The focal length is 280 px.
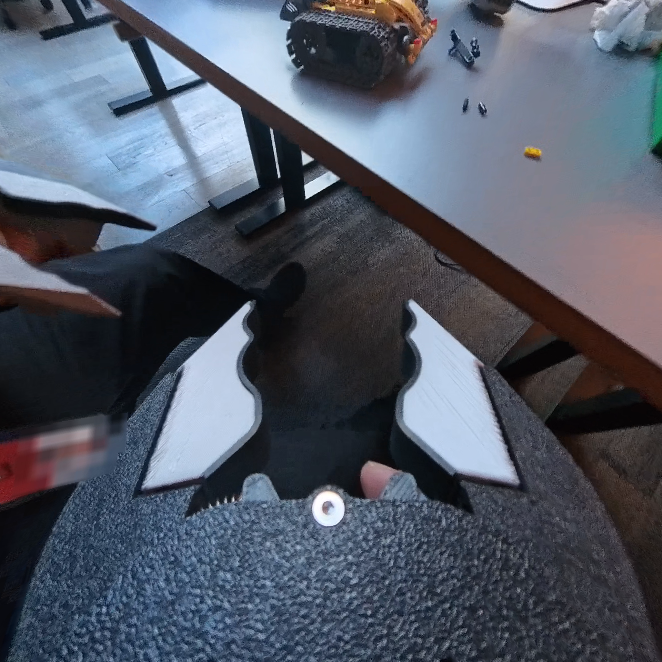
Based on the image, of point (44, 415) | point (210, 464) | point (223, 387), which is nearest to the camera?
point (210, 464)

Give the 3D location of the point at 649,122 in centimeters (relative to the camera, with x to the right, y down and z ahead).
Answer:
(35.2, -23.0, 30.7)

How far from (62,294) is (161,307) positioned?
8.97 inches

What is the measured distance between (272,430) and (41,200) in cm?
71.4

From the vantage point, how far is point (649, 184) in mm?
262

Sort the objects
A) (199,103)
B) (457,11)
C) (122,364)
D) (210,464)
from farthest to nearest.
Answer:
(199,103) > (457,11) > (122,364) > (210,464)

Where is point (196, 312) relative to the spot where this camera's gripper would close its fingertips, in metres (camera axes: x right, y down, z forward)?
(-0.222, -0.017, 0.306)

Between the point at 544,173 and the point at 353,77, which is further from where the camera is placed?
the point at 353,77

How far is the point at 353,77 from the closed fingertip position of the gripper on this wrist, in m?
0.341

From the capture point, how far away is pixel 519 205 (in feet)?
0.817

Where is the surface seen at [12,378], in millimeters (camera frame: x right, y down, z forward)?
(-338, 51, 294)

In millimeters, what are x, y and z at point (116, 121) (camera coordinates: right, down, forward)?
(-1156, -1128, 1493)

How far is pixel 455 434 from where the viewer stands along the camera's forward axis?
70 millimetres

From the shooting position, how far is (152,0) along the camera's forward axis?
1.458ft

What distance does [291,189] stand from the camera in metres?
1.117

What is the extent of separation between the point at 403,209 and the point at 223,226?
1076mm

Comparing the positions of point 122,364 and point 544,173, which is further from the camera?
point 122,364

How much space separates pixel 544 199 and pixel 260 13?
50.8 centimetres

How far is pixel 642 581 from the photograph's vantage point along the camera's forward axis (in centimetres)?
65.9

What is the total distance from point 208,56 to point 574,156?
1.496ft

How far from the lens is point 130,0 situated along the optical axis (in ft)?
1.452

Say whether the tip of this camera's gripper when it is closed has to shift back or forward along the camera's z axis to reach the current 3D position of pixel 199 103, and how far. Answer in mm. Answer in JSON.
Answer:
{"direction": "forward", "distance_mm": 1415}

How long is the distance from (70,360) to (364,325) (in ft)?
2.497

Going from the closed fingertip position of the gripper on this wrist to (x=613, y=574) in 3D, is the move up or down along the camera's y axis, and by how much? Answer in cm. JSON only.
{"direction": "down", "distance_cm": 5.5}

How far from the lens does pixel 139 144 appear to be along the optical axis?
55.14 inches

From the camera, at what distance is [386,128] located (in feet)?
0.982

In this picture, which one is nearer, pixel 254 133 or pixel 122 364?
pixel 122 364
